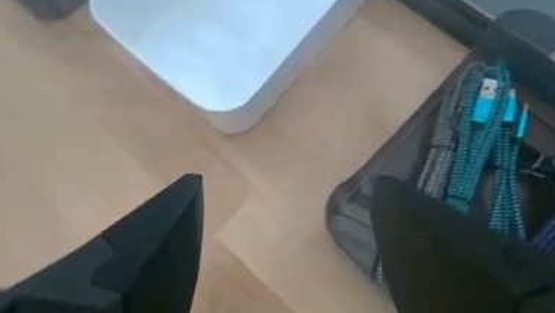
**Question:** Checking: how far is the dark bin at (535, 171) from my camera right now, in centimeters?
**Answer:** ~34 centimeters

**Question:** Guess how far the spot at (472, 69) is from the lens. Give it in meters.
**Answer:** ~0.33 meters

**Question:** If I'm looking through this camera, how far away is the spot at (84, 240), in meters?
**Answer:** ~0.35 meters

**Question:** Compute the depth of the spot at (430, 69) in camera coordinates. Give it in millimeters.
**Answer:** ~385 millimeters

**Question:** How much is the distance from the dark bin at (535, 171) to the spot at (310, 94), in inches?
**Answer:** ~6 inches

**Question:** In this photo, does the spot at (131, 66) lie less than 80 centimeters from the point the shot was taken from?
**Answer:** yes

